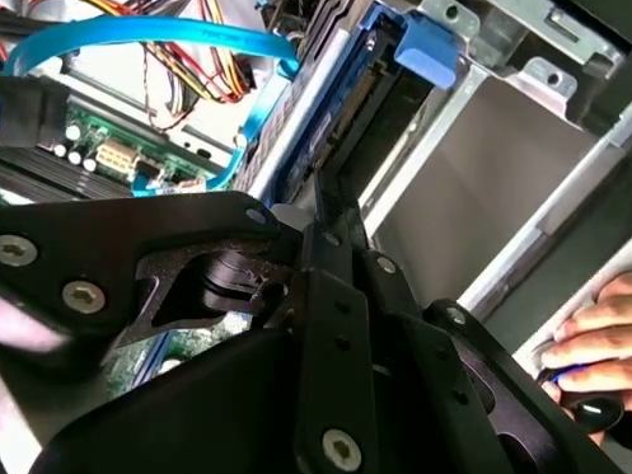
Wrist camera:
Is the surface at x=149, y=346 nearer to the point the photo was taken from than the surface at x=243, y=436? (Y/N)
Answer:
N
Is the surface at x=435, y=197 nearer to the point the photo was taken from than the surface at x=326, y=155? (Y/N)
Answer:
N
Is the surface at x=122, y=238 nearer to the point the photo was taken from than the surface at x=509, y=379? (Y/N)
Answer:
Y
If I'm looking through this camera, how far away is the surface at x=552, y=300 (mm)? Tell me briefly.
Answer:
The camera is 168 millimeters from the surface at x=552, y=300.
